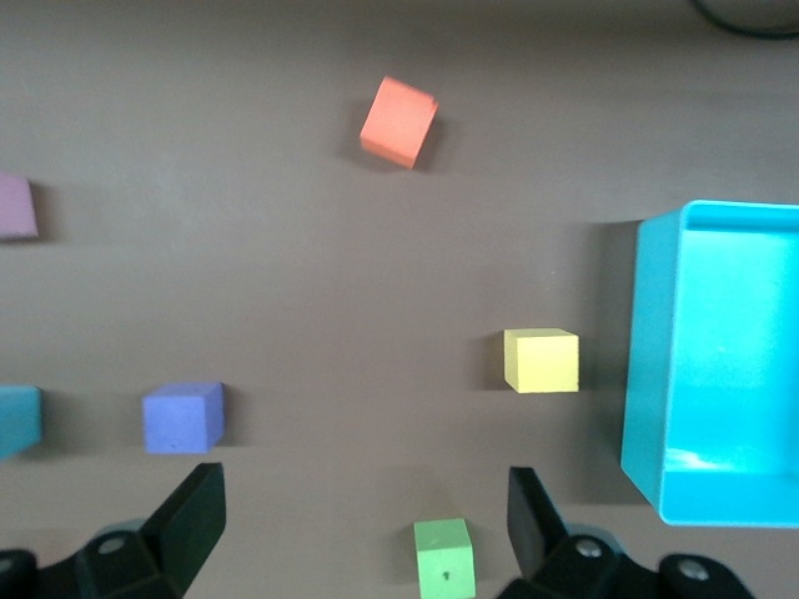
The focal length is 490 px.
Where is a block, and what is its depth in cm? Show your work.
Position in the image: (403, 111)
Edges: (369, 110), (426, 134)
Size in pixels = √((426 - 369)² + (134 - 110)²) = 62 px
Actual size ≈ 6.0 cm
Depth = focal length · actual size / size in pixels = 490 · 6.0 / 62 = 47.4 cm
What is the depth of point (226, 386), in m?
0.551
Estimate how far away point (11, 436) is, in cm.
50.2
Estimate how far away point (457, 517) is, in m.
0.573
